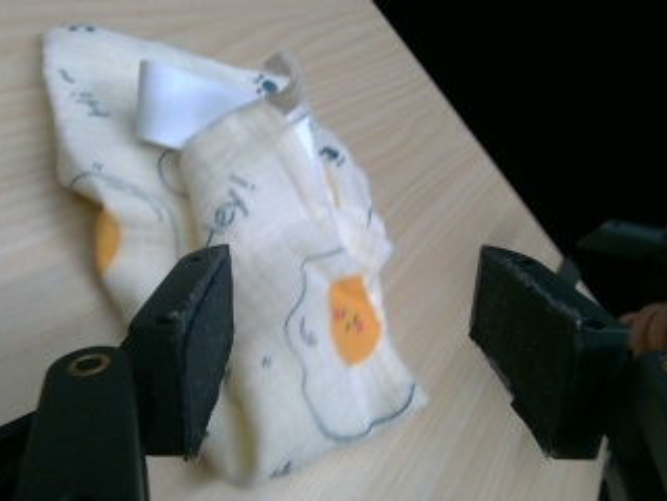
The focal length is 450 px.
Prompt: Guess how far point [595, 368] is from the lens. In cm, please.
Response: 7.2

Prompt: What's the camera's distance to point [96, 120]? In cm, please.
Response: 17.7

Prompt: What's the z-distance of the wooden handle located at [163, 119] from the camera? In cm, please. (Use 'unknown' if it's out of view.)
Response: unknown

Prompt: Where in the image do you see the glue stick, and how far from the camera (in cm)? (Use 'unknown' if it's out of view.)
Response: unknown

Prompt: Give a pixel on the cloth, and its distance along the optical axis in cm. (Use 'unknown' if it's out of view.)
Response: [290, 209], 17.9 centimetres

